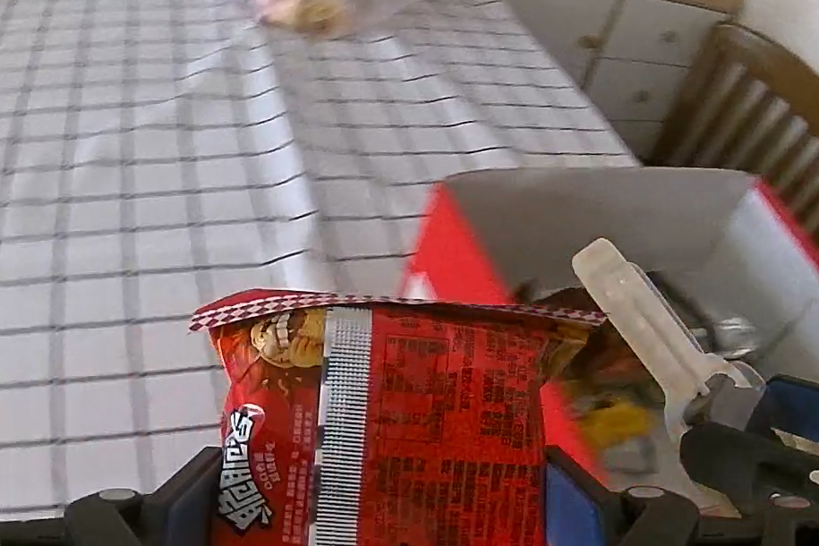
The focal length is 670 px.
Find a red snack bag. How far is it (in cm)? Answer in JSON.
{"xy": [388, 472], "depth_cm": 13.0}
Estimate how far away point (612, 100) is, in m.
1.136
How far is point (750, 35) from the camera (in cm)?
99.9
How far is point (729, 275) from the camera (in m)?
0.487
